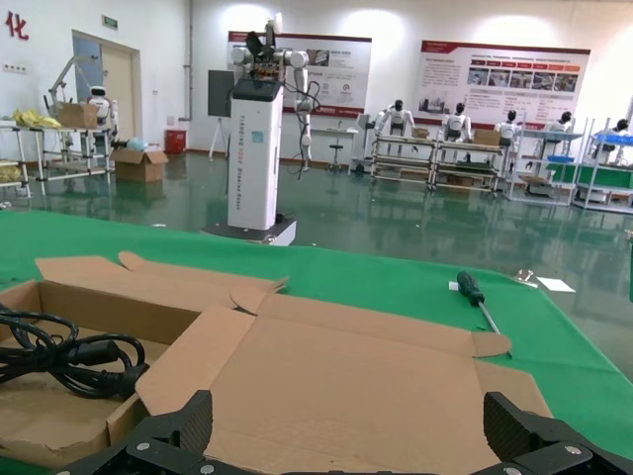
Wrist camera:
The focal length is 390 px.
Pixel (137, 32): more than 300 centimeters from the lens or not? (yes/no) Yes.
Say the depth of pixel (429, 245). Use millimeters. Approximately 3540 millimeters.
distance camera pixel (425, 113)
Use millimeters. Approximately 6360 millimeters.
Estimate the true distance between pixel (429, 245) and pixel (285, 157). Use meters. Approximately 3.389 meters.
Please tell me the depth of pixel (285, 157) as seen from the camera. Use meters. Approximately 6.226 meters.
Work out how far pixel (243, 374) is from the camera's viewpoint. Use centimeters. Approximately 33.6 centimeters.
